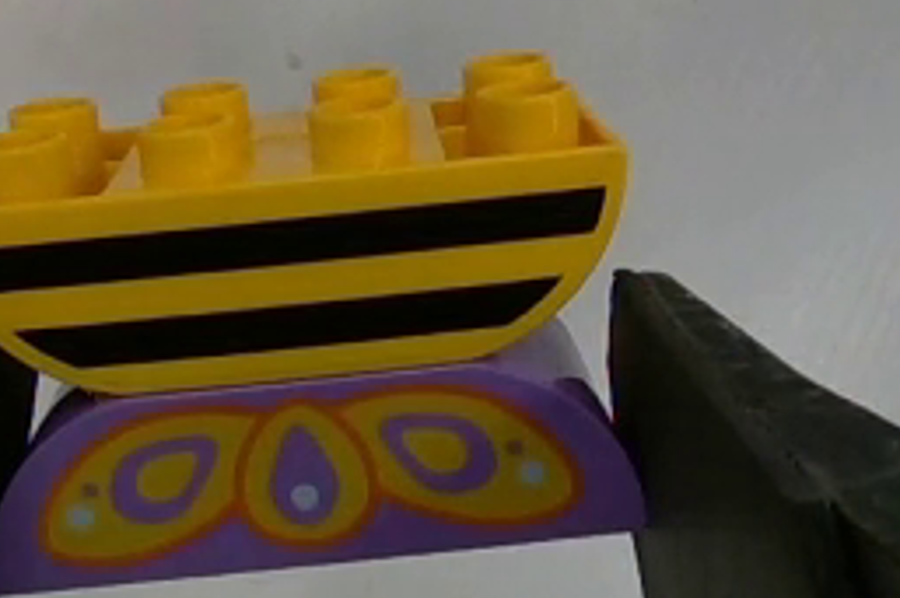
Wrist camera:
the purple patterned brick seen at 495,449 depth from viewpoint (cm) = 13.3
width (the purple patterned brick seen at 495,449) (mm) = 18
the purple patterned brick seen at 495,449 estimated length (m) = 0.058
